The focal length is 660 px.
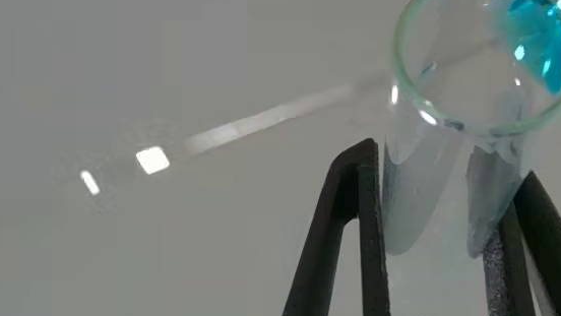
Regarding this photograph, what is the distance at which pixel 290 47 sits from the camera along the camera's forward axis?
15.77 inches

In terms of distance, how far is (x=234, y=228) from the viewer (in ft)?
1.422

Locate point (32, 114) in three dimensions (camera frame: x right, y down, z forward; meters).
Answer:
(-0.149, -0.026, 0.424)

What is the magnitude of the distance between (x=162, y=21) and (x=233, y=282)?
0.566 ft

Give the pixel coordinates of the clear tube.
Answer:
(439,139)

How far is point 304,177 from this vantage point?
42.1 cm

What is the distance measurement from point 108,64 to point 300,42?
4.54 inches

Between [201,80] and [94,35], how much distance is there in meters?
0.067

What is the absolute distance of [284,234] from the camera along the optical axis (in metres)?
0.432

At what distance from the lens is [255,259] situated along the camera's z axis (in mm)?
439

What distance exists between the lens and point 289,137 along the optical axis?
415mm

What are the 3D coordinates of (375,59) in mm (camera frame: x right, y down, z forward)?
(59, -60, 398)

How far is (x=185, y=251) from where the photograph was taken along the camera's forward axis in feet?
1.444

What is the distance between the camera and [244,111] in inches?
16.27

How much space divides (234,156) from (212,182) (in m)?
0.022
